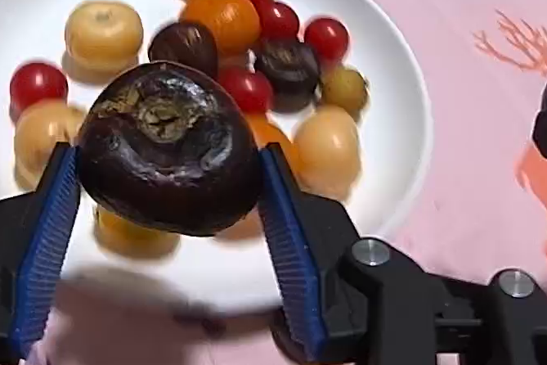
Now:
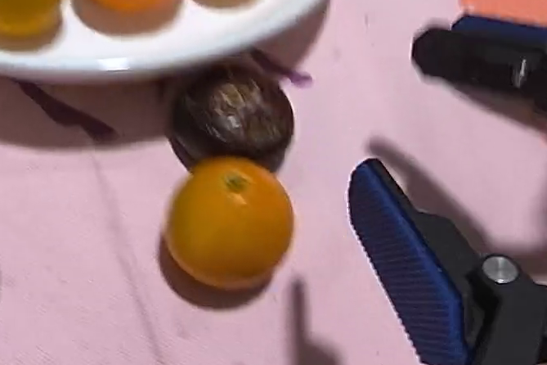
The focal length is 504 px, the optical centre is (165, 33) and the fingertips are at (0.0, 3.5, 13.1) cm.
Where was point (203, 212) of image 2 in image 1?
out of view
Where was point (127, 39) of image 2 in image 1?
[235, 247]
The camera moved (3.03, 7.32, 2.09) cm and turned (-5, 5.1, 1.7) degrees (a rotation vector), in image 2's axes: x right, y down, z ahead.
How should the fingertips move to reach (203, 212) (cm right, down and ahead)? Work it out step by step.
In image 1: out of view, so can't triangulate
Estimated depth ≈ 12.8 cm
Right of the camera ≈ 1.0 cm
Down from the camera ≈ 4.8 cm
From the fingertips = (right, down, depth) - fingertips = (1.0, 4.8, 12.8) - (0.0, 3.5, 13.1) = (1.0, 1.3, -0.3) cm
Between the fingers? maybe
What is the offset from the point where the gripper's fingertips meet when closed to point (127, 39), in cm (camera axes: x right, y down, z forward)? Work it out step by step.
In image 1: (235, 247)
Lens distortion: too large to triangulate
Estimated depth ≈ 19.9 cm
Right of the camera = (x - centre x) · depth / focal length = (127 - 165) · 19.9 / 504 = -1.5 cm
Down from the camera = (y - centre y) · depth / focal length = (39 - 33) · 19.9 / 504 = 0.2 cm
From the fingertips = (right, down, depth) - fingertips = (-1.5, 0.2, 19.9) - (0.0, 3.5, 13.1) = (-1.5, -3.3, 6.8) cm
Between the fingers? no
